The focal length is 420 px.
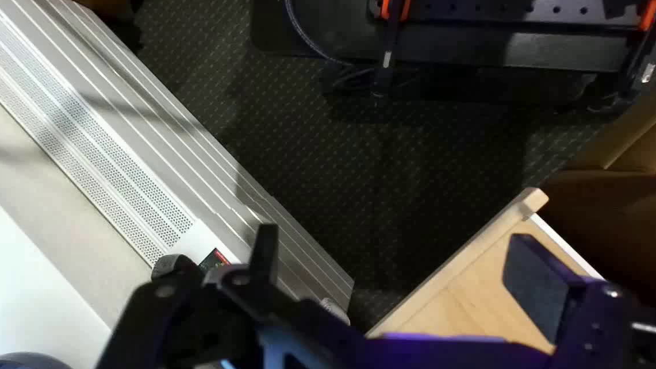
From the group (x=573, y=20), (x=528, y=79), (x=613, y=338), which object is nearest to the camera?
(x=613, y=338)

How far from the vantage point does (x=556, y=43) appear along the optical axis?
18.02 inches

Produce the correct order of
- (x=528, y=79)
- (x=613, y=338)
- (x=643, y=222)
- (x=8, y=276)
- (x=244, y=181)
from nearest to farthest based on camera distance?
(x=613, y=338) → (x=8, y=276) → (x=643, y=222) → (x=244, y=181) → (x=528, y=79)

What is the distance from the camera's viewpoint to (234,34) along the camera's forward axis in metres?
1.242

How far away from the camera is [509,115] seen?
1.172 m

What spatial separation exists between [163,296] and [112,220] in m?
0.666

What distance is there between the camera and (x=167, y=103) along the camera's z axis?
3.306 feet

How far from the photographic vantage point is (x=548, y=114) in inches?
45.75

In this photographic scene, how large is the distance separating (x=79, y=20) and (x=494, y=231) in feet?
3.389

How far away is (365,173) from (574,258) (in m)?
0.735

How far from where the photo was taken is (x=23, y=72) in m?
0.711

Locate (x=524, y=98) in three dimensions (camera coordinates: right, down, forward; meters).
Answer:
(0.528, -0.231, 1.152)

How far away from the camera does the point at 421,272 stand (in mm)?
1210

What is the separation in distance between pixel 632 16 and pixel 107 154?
724mm

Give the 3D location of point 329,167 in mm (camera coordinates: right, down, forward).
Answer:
(3, -49, 1223)

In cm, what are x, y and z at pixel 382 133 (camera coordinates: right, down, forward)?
(15.4, -14.4, 120.2)

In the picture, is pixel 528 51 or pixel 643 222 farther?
pixel 643 222

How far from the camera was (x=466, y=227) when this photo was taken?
119.2cm

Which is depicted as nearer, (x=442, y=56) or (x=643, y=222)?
(x=442, y=56)

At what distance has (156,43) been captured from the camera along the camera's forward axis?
4.213 ft

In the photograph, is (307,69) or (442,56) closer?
(442,56)

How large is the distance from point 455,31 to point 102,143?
0.566m

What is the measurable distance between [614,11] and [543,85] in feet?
2.506
